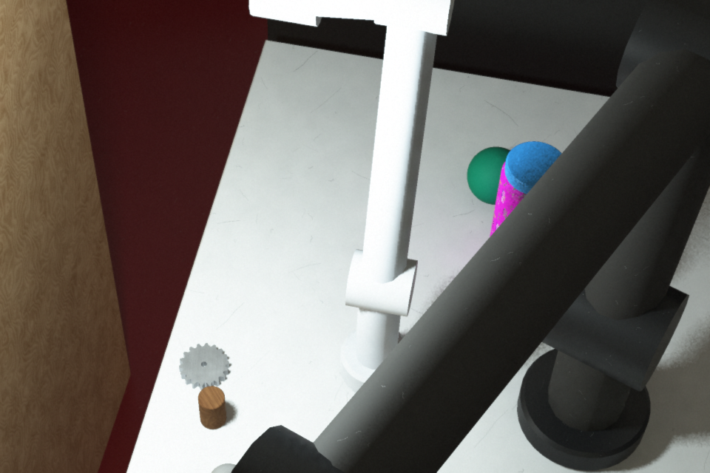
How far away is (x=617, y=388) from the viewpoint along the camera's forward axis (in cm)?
144.7

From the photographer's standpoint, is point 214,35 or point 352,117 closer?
point 352,117

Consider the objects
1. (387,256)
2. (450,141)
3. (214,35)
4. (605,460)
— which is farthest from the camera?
(214,35)

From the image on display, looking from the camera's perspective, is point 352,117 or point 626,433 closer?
point 626,433

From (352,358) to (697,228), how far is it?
448 mm

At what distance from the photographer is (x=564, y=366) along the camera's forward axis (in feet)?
4.77

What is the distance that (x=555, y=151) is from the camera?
1.57 m

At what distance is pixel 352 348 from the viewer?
156.0 centimetres

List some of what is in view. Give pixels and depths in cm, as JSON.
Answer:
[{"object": "cylinder", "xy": [212, 407], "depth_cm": 150.3}]

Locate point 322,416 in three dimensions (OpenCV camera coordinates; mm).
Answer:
(-34, 187, 1551)

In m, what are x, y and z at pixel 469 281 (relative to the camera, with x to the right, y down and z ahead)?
(0.081, 0.032, 1.058)

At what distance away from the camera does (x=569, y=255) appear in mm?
1070

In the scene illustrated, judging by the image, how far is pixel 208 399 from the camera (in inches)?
59.40

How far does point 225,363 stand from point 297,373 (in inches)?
3.02

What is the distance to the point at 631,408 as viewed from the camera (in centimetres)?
152.8

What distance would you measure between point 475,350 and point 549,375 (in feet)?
1.77

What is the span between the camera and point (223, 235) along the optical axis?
1.69m

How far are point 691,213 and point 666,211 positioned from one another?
0.085 ft
